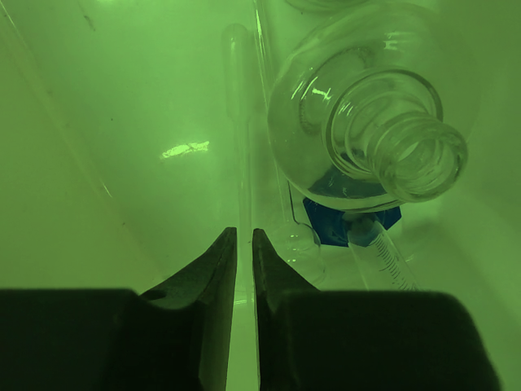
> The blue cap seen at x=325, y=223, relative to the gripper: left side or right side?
right
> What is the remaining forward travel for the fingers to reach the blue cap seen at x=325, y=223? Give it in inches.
1.0 inches
